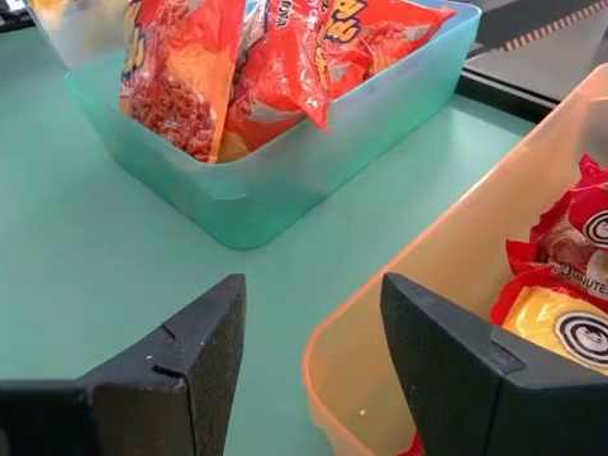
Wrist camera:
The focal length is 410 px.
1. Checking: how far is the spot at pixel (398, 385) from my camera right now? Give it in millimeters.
174 millimeters
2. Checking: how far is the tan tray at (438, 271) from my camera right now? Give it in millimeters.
178 millimeters
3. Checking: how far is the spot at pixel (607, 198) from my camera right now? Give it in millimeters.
162 millimeters
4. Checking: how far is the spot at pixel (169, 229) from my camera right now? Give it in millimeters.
240 millimeters
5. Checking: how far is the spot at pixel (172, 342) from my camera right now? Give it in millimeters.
68 millimeters
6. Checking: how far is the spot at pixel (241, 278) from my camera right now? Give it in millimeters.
103 millimeters
